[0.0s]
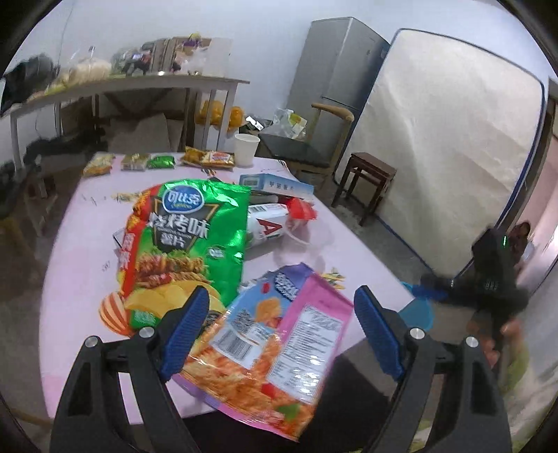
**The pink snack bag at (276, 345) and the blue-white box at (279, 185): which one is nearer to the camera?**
the pink snack bag

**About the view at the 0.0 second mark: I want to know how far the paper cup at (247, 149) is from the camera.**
56.1 cm

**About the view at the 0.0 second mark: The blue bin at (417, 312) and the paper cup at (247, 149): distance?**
91.2 cm

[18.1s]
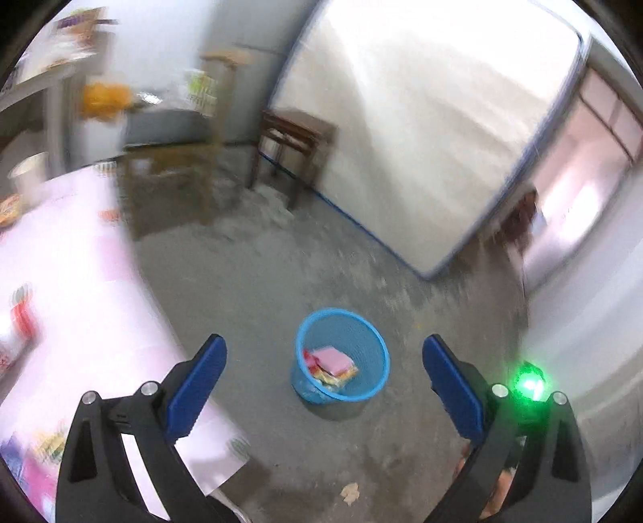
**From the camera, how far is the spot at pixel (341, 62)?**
100.0 cm

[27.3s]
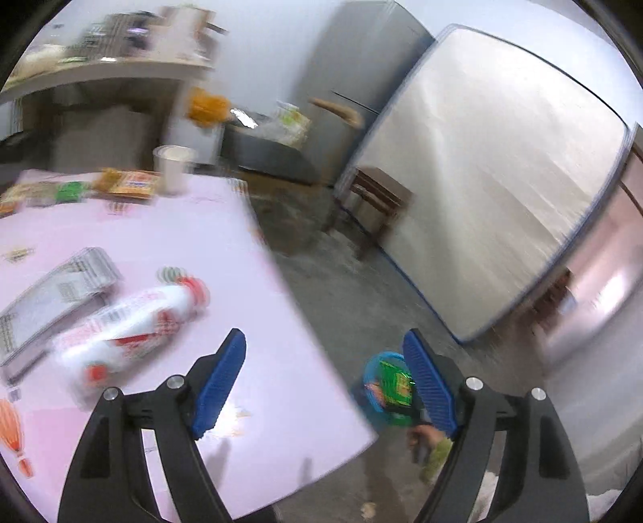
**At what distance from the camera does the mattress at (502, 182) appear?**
101.7 cm

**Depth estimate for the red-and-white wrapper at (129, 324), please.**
17.8 cm

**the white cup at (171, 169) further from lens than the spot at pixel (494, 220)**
no

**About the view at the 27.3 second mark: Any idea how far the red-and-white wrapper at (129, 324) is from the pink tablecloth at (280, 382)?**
18.0 cm

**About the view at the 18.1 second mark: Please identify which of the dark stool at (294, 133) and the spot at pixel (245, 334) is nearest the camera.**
the spot at pixel (245, 334)

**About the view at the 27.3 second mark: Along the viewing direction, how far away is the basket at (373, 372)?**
67.1 cm

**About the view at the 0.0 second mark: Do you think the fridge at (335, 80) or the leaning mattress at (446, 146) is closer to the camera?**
the leaning mattress

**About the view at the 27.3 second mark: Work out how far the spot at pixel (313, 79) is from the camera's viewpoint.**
147.3 cm

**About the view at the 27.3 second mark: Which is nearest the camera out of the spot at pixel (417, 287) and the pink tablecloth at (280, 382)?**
the pink tablecloth at (280, 382)

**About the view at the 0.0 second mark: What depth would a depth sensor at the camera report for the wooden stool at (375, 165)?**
125.6 cm

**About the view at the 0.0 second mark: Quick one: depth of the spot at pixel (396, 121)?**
134.6 cm

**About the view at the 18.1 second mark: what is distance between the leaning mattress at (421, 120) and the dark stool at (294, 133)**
60.3 cm

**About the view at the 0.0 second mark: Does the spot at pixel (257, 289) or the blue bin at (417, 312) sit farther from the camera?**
the blue bin at (417, 312)

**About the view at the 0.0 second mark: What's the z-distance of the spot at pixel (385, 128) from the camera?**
144.5 cm

